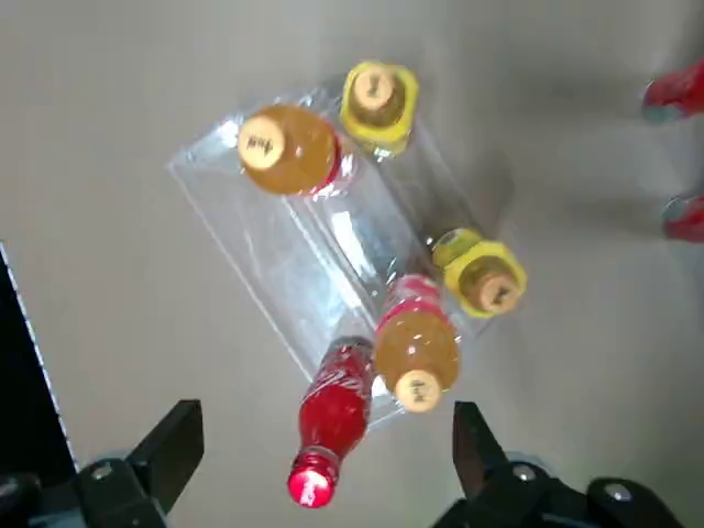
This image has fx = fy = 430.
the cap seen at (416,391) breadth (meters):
0.028
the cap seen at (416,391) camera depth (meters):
0.266
